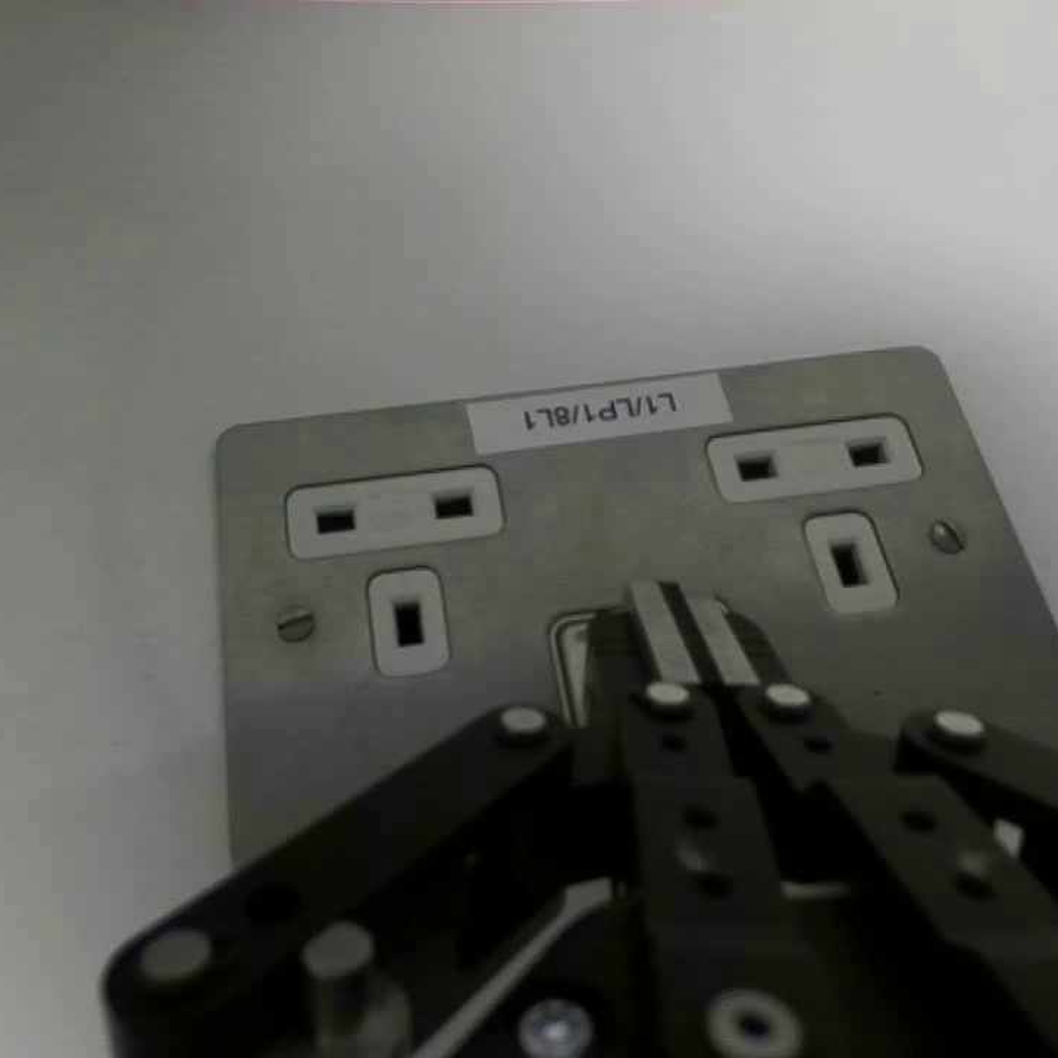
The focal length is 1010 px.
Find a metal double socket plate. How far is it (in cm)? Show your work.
Position in the image: (589, 535)
Edges: (220, 646), (1022, 548)
Apparent span = sqrt((1022 - 220)^2 + (646 - 548)^2) = 808 px
Real span: about 14.8 cm
Distance from the camera = focal length * real span / apparent span = 1010 * 14.8 / 808 = 18.5 cm
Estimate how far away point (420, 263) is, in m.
0.217
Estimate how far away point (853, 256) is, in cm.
21.8
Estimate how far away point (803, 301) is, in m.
0.212
